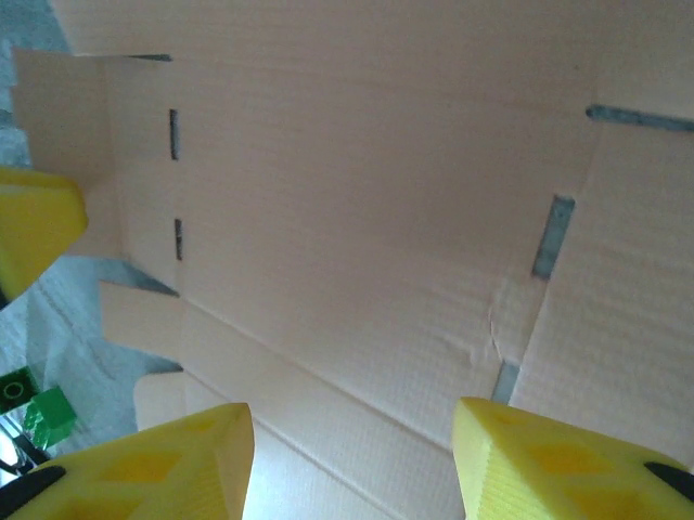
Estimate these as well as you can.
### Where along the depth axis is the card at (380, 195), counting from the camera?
It's roughly 0.124 m from the lens.

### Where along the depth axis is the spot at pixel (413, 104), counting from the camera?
It's roughly 0.111 m from the lens.

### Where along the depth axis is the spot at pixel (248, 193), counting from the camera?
It's roughly 0.156 m from the lens.

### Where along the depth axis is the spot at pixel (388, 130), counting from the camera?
It's roughly 0.117 m from the lens.

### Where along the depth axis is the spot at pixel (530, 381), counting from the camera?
It's roughly 0.112 m from the lens.

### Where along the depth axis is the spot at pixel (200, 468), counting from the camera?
It's roughly 0.065 m from the lens.

